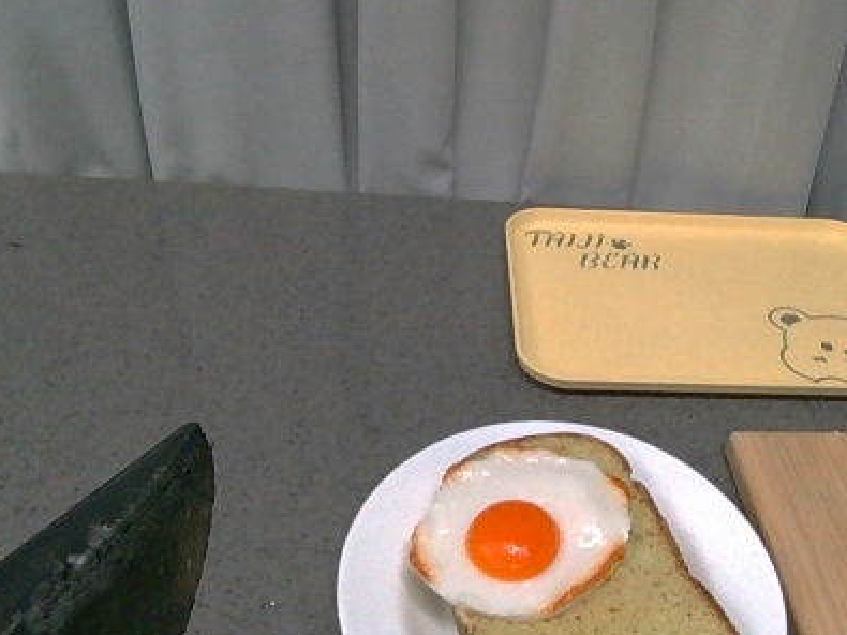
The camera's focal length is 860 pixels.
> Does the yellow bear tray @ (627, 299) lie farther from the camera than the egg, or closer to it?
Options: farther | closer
farther
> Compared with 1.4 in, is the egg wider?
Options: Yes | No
Yes
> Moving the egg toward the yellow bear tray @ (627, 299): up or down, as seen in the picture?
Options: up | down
up
